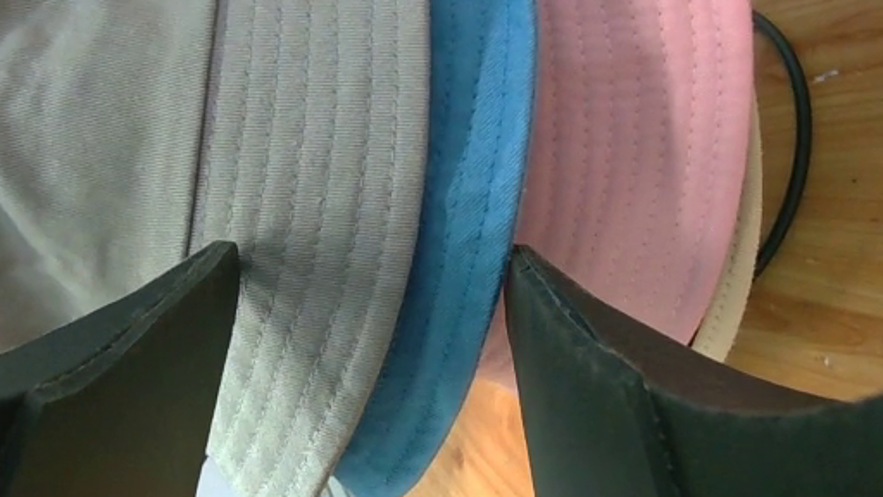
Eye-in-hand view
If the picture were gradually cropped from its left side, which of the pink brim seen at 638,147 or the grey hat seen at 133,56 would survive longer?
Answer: the pink brim
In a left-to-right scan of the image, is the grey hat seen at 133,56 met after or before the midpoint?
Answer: before
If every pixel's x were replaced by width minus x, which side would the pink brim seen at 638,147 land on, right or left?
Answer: left
